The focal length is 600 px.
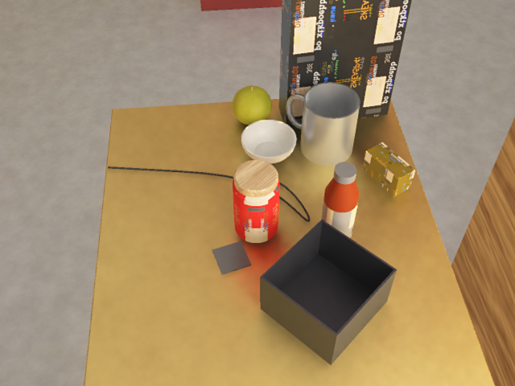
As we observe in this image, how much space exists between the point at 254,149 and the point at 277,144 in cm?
4.1

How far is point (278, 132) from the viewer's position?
1056 mm

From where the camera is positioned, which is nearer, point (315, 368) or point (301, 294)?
point (315, 368)

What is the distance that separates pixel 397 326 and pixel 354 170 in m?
0.225

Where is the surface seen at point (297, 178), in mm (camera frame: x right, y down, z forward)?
(67, -24, 1007)

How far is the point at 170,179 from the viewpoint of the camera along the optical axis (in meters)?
1.007

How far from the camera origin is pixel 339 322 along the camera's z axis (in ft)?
2.713

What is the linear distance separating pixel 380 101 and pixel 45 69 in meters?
2.029

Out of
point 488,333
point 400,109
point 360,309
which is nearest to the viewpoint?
point 360,309

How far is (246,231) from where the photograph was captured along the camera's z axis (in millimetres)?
896

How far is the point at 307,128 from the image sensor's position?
989 mm

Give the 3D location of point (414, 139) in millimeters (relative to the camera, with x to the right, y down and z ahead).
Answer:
(624, -213, 2387)

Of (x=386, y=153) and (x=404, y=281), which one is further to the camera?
(x=386, y=153)

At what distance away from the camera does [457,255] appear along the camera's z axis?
1.621 metres

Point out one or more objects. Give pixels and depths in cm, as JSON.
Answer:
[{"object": "bin", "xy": [326, 289], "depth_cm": 86.2}, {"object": "jar", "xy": [256, 201], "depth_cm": 84.0}]

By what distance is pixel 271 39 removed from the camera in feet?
9.307

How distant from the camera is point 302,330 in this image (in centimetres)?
78.8

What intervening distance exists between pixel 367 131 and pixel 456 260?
70.9cm
